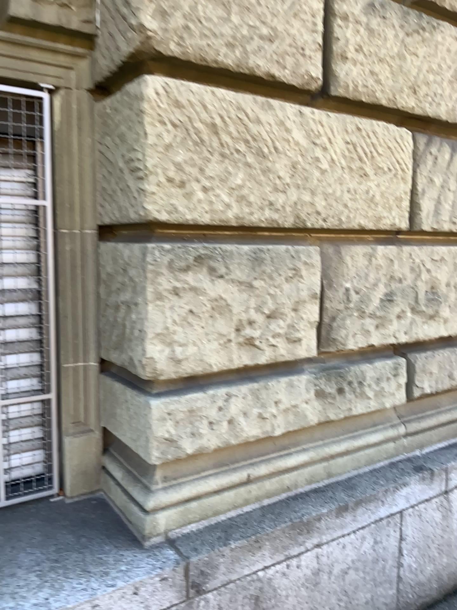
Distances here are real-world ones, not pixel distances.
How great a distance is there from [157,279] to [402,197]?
4.23 feet

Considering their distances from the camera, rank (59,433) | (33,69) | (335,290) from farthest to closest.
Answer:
(335,290) → (59,433) → (33,69)

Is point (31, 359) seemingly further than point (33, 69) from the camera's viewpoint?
Yes

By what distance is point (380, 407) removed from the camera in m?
2.37

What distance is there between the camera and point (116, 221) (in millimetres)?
1681

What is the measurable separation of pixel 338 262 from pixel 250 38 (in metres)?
0.91

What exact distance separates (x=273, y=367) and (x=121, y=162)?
93cm

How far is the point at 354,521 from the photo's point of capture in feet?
6.87

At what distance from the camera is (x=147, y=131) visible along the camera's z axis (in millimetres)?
1538

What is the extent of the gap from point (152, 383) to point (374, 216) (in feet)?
3.95

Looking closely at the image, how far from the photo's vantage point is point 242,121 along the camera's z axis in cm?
174

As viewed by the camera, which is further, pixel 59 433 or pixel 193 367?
pixel 59 433

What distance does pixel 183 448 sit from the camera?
5.67ft

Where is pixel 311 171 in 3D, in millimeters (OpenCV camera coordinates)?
(324, -487, 1944)

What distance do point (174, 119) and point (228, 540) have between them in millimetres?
1403

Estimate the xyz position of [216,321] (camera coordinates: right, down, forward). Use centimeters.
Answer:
(-4, 8, 174)

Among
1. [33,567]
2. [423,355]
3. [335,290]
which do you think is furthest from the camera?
[423,355]

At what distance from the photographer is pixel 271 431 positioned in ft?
6.59

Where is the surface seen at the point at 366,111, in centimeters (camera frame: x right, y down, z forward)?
(59, -79, 215)

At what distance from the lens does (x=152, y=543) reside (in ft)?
5.36

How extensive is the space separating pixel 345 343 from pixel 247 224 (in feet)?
2.27

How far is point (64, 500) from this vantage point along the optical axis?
1.88m

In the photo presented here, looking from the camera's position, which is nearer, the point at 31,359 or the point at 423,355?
the point at 31,359
